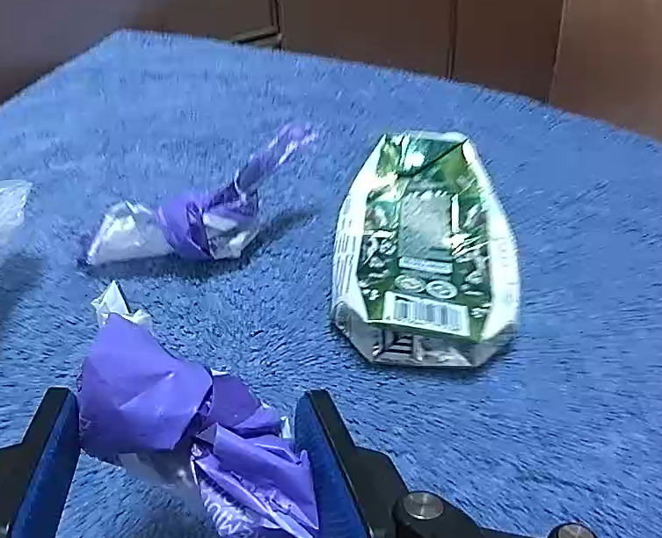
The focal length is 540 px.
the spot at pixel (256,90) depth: 0.374 m
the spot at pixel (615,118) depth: 0.860 m
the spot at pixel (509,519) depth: 0.167 m
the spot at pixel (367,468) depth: 0.090 m
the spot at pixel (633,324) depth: 0.227 m
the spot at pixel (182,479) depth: 0.105 m
